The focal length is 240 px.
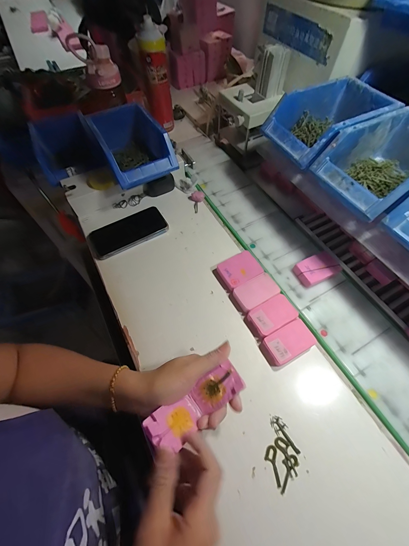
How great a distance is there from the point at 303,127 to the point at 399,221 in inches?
9.58

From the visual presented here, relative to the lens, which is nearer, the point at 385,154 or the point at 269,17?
the point at 385,154

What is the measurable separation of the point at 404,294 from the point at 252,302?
0.27 metres

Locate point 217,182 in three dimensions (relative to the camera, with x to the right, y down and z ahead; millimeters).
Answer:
(30, -207, 538)

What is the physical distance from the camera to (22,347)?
0.34 metres

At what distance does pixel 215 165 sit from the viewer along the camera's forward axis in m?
0.57

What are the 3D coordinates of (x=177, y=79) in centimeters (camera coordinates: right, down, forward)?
(-9.0, -64.1, 78.4)

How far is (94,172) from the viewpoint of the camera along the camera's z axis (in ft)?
1.67

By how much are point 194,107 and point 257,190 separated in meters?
0.47

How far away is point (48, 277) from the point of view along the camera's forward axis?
1278 millimetres

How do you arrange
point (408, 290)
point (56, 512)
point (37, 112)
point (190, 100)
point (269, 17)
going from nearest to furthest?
point (56, 512)
point (408, 290)
point (269, 17)
point (37, 112)
point (190, 100)

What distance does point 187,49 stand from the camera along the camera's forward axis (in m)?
0.71

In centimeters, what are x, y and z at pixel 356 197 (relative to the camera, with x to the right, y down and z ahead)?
(20.9, -10.4, 32.4)

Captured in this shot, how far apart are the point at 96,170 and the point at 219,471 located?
1.816 feet

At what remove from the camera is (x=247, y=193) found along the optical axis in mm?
525

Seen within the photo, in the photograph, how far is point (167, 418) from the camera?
259 millimetres

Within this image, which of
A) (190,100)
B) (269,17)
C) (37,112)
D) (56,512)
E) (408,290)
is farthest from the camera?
(190,100)

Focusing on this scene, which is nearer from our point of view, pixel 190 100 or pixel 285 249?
pixel 285 249

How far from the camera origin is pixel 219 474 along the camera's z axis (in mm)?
220

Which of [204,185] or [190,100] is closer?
[204,185]

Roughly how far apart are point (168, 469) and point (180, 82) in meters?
1.00

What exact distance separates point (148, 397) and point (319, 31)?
0.67 m

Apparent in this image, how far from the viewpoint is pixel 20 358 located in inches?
12.67
